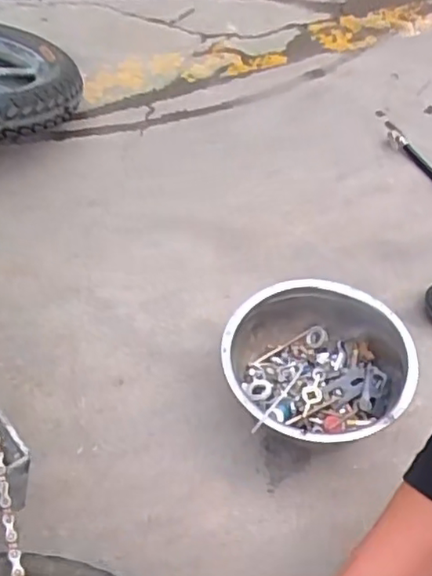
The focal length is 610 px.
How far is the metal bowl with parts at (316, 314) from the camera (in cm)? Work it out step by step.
Edge pixels: (220, 361), (417, 361)
Physical size: about 20.0 cm
Size in the image = 417 - 220 = 197 px
Distance from the camera = focal length * physical size / size in the image = 610 * 20.0 / 197 = 61.9 cm
